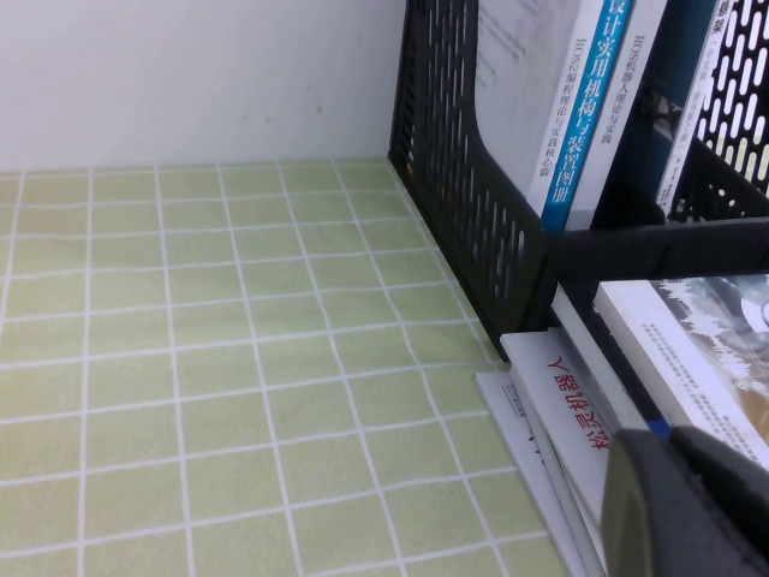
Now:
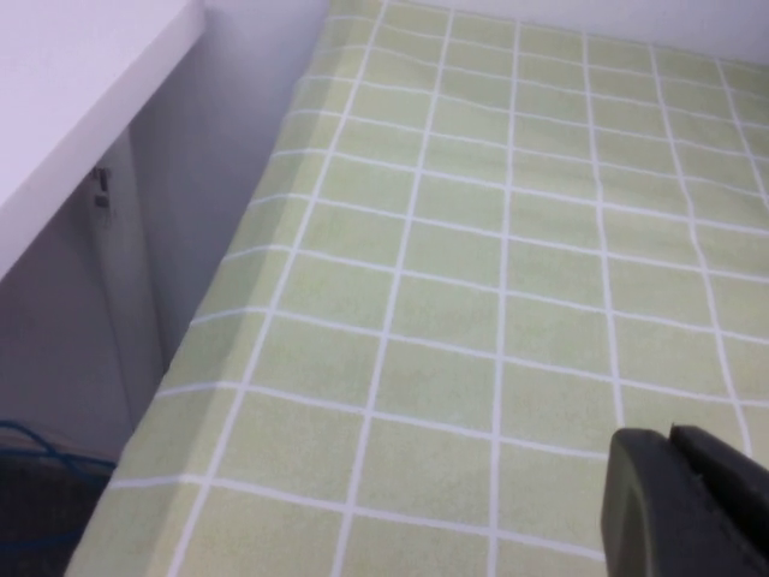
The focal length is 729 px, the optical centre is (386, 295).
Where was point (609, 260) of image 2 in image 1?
[268, 392]
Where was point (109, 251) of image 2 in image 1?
out of view
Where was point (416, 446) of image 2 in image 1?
out of view
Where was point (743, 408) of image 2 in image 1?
[385, 491]
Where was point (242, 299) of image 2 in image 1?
out of view
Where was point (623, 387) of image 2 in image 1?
[293, 511]
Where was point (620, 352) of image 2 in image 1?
[288, 478]
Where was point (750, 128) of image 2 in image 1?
[367, 224]
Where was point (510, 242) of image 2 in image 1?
[182, 404]
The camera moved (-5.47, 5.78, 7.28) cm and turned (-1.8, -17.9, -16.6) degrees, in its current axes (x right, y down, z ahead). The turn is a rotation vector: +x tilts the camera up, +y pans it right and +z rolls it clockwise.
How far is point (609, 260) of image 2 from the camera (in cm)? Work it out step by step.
Same point in image 1: (268, 392)
Lens distortion: small
Without the rotation = (268, 392) rotated by (1.8, 17.9, 16.6) degrees = (475, 364)
Shift in x = 475 - 609 = -134 px
Pixels from centre = 475 - 386 = 89 px
Depth = (focal length * move right - pixels from centre * move ahead) / shift = (729 * (-5.47) - 89 * 7.28) / (-134) = (-3987.63 - 647.92) / (-134) = -4635.55 / (-134) = 34.6 cm
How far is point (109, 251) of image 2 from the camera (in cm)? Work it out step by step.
Same point in image 1: out of view, so can't triangulate
Depth by eye ~ 69.6 cm
